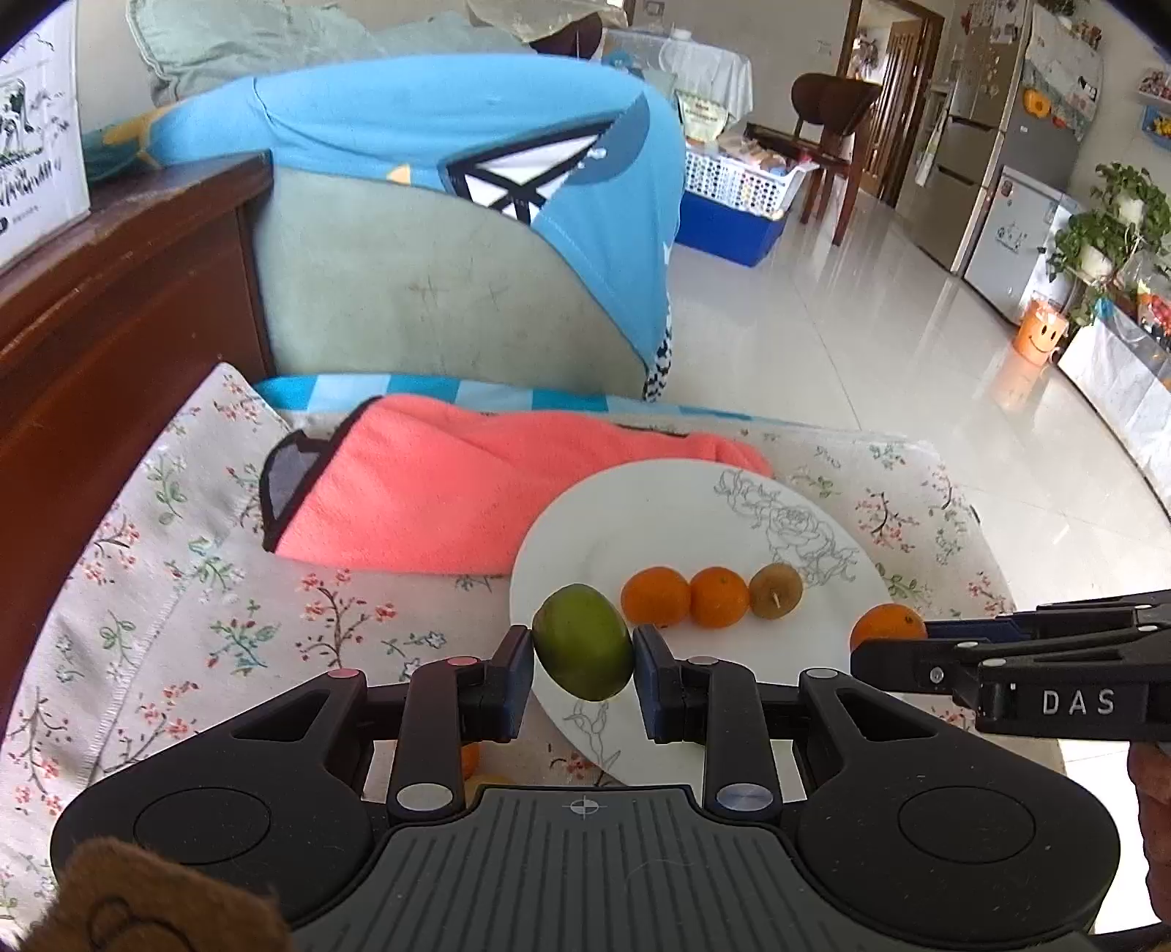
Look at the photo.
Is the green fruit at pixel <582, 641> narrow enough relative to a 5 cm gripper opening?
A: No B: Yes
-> B: Yes
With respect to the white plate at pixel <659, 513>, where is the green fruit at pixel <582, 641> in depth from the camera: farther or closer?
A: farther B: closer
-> B: closer
